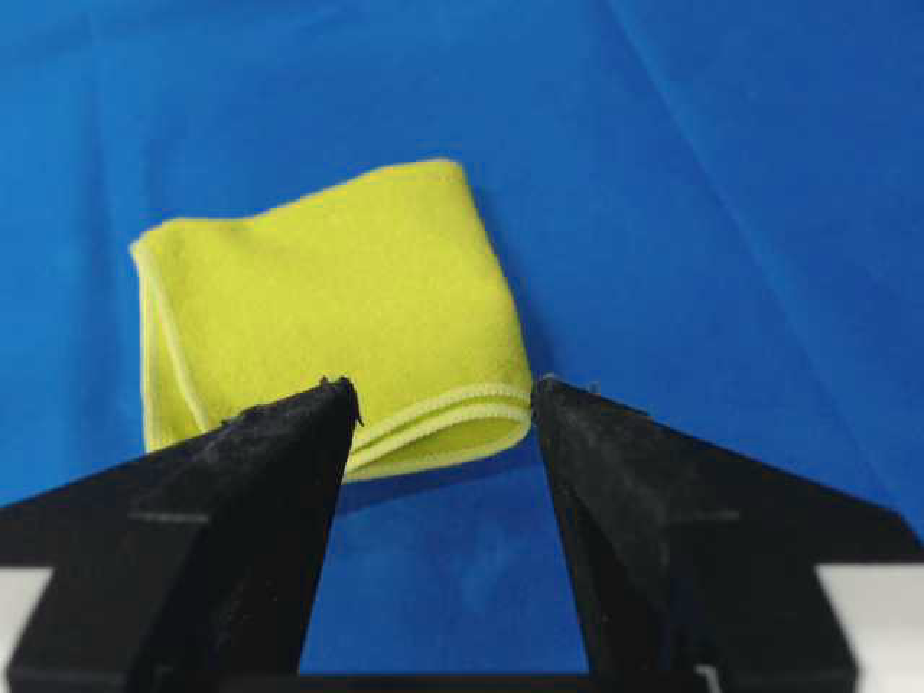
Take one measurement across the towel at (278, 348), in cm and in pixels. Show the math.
Actual span ~ 14.9 cm
Endpoints: (141, 381), (509, 294)
Span in pixels = sqrt((509 - 141)**2 + (381 - 294)**2) = 378 px
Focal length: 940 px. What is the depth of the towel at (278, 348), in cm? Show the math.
Depth = focal length * actual span / span in pixels = 940 * 14.9 / 378 = 37.1 cm
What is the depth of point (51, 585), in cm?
7.8
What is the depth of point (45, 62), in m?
0.53
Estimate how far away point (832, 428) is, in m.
0.35
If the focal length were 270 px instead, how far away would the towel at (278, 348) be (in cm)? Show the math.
Depth = focal length * actual span / span in pixels = 270 * 14.9 / 378 = 10.6 cm
